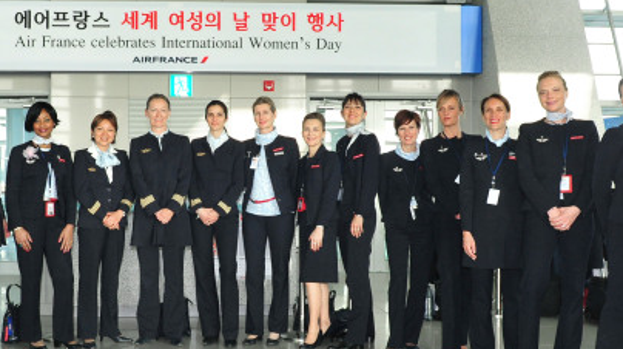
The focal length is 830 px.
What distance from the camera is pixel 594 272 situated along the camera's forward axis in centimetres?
693

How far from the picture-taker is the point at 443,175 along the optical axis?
5228 mm

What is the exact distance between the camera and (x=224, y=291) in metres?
5.62

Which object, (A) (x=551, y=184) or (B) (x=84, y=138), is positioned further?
(B) (x=84, y=138)

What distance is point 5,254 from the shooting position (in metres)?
10.1

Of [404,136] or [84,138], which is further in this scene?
[84,138]

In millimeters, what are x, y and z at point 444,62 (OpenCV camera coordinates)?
(1491, -1257, 9548)

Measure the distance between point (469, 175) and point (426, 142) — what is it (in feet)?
1.84

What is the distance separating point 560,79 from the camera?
4564 millimetres

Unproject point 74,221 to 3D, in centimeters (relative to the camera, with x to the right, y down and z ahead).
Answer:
(-156, 31, 541)

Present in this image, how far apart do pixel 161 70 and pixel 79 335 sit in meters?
4.27

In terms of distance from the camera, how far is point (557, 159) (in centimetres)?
457

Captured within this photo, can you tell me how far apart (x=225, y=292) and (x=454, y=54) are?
500 centimetres

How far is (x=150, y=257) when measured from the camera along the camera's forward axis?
18.4ft

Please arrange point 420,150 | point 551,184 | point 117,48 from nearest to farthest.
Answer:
point 551,184, point 420,150, point 117,48

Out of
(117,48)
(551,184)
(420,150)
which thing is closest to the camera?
(551,184)

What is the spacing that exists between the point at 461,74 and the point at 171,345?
5530mm

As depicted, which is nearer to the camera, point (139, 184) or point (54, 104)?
point (139, 184)

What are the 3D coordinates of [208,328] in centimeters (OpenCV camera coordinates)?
(-70, 105, 564)

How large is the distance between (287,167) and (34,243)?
5.65 feet

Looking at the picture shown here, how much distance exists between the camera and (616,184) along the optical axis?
13.9ft

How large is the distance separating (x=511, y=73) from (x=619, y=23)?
310 centimetres

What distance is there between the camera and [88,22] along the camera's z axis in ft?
29.3
